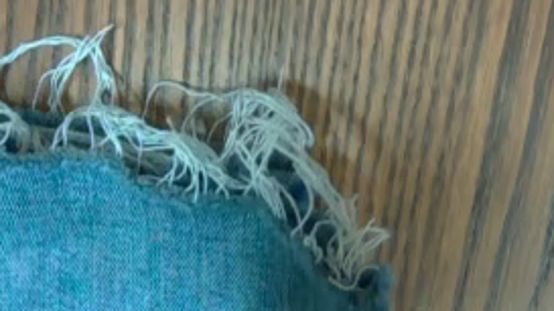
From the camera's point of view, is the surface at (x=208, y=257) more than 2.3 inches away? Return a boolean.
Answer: True
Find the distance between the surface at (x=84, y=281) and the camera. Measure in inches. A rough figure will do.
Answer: 6
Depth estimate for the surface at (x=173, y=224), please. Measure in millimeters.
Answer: 144
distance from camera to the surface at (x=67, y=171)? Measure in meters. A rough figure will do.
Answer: 0.15
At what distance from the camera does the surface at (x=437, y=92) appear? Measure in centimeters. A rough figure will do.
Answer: 13
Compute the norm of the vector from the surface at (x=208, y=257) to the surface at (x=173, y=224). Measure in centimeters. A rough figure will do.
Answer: 1
